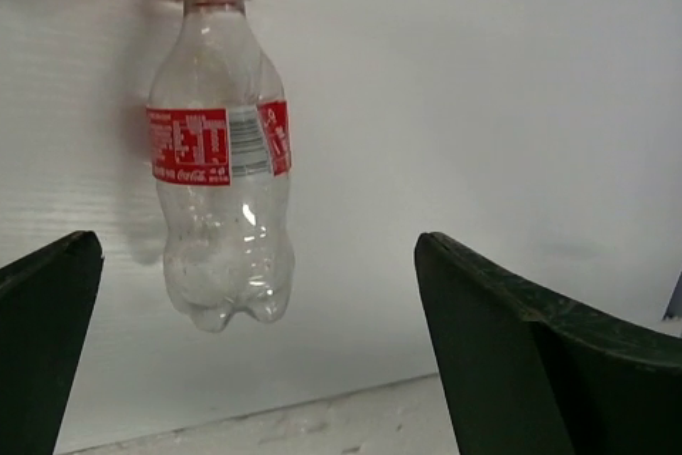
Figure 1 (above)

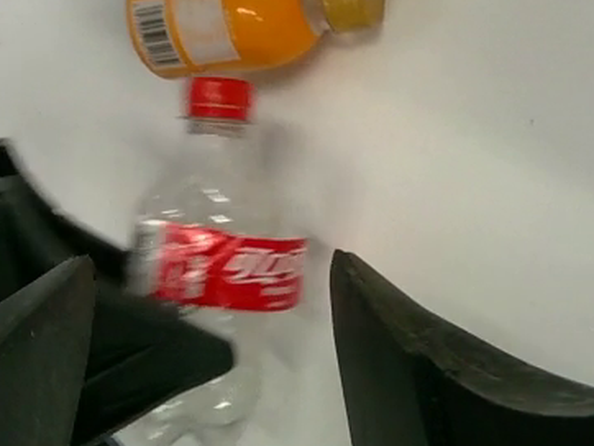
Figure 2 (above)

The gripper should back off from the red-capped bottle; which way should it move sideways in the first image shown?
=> right
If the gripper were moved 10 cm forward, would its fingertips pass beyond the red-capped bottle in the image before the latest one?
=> Yes
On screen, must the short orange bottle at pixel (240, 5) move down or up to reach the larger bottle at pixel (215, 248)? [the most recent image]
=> down
